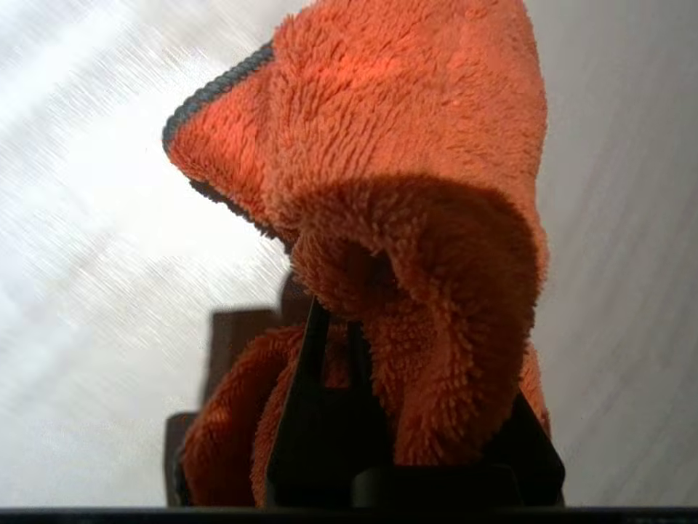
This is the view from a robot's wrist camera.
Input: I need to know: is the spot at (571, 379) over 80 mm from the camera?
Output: Yes.
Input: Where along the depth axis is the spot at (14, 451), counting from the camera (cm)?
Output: Somewhere near 13.1 cm.
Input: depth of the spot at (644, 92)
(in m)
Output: It's roughly 0.164 m from the lens.
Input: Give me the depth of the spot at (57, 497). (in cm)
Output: Around 13.3 cm.
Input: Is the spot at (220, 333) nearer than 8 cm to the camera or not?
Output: No.
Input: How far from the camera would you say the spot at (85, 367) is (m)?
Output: The depth is 0.135 m.
